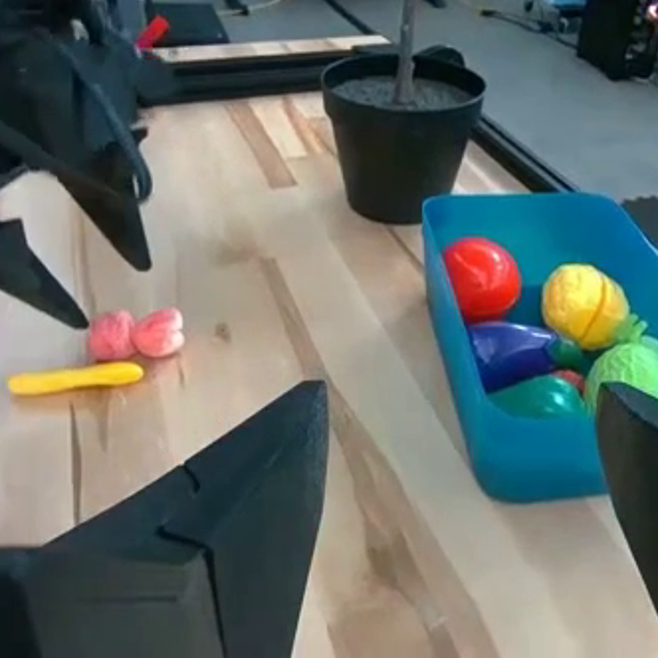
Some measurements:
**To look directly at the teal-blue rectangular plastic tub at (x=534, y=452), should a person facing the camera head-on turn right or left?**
left

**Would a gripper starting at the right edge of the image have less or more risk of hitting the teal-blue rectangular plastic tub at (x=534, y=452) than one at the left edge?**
more

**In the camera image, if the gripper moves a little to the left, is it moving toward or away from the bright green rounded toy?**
away from

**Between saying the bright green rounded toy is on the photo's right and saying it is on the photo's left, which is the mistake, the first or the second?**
the second

